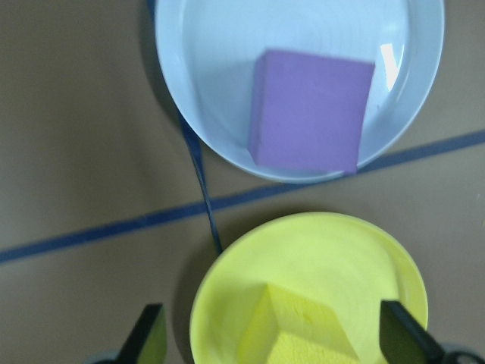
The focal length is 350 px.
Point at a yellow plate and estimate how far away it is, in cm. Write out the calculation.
Location: (333, 258)
Endpoints: (199, 288), (424, 288)
Size in the image = 424 - 199 = 225 px
Physical size ≈ 17.5 cm
Distance from the camera = focal length * physical size / size in the image = 350 * 17.5 / 225 = 27.2 cm
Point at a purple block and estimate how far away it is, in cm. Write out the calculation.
Location: (311, 109)
Endpoints: (300, 169), (316, 56)
Size in the image = sqrt((316 - 300)^2 + (169 - 56)^2) = 114 px
Physical size ≈ 5.9 cm
Distance from the camera = focal length * physical size / size in the image = 350 * 5.9 / 114 = 18.1 cm
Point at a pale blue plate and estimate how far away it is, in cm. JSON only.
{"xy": [227, 45], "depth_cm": 24.0}
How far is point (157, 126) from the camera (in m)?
0.25
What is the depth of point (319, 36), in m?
0.25
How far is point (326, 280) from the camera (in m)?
0.28
